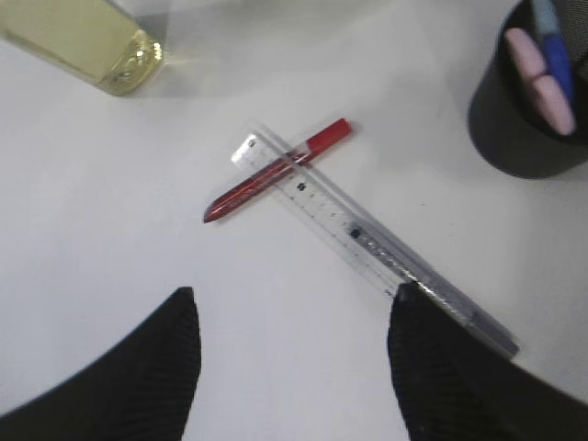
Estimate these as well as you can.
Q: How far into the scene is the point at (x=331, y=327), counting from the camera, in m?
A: Approx. 0.320 metres
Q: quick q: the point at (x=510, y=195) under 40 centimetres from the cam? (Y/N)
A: Y
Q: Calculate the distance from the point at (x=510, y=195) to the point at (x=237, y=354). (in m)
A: Approx. 0.222 metres
